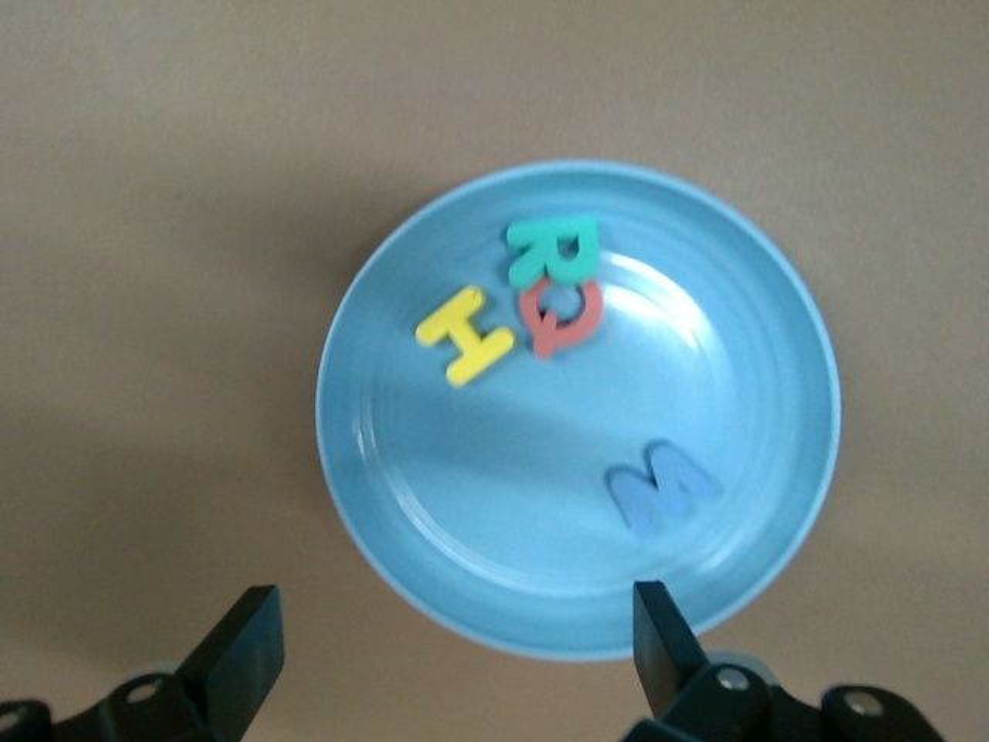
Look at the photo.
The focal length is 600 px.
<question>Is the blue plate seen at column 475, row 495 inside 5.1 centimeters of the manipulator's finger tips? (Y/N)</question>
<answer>N</answer>
